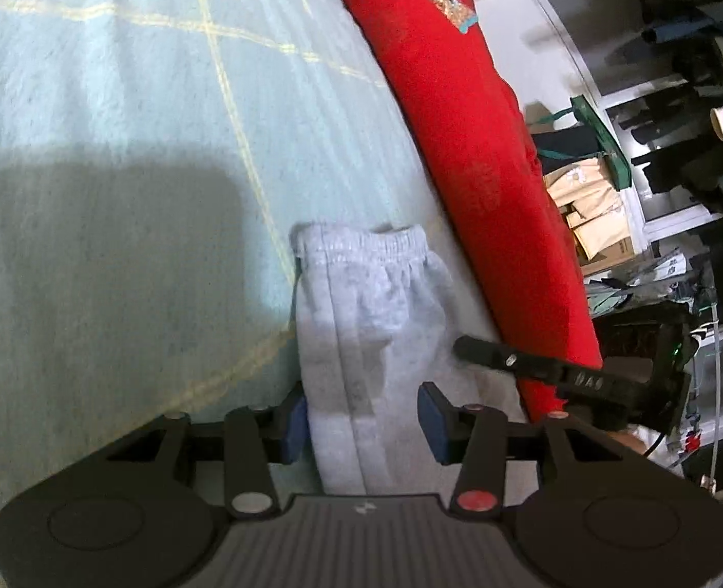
Prompt: Please verify whether the lens is less than 40 mm from the spot at pixel (x=611, y=455).
Response: No

Prompt: Please verify whether the lens is less than 90 mm from the spot at pixel (x=392, y=582).
Response: Yes

Prompt: Please verify whether the lens is less than 800 mm from the spot at pixel (x=661, y=318).
Response: No

Prompt: Please verify whether the lens is less than 37 mm from the spot at pixel (x=580, y=431).
Response: No

Prompt: Please verify whether the lens is less than 900 mm from the spot at pixel (x=500, y=15).
Response: No

